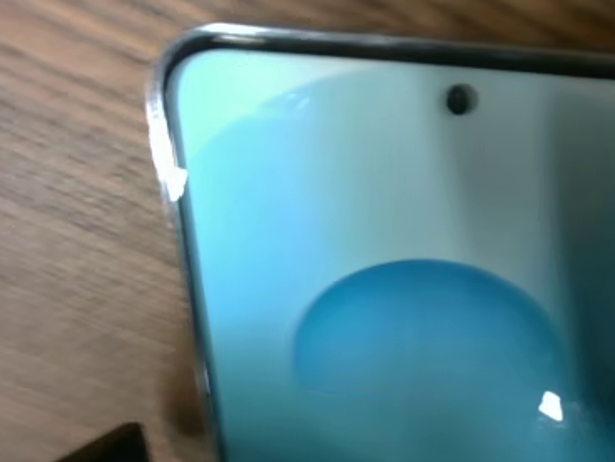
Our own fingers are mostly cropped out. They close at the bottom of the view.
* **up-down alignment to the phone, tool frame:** 4.8 cm up
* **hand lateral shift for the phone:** 1.1 cm to the right
